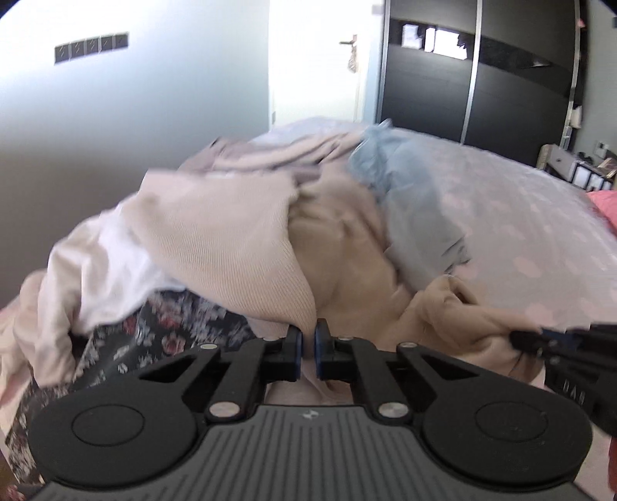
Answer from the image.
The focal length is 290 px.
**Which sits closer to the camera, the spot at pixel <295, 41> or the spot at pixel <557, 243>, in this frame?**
the spot at pixel <557, 243>

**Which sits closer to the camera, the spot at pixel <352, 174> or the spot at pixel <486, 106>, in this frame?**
the spot at pixel <352, 174>

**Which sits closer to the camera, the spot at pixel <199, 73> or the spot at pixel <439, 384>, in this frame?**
the spot at pixel <439, 384>

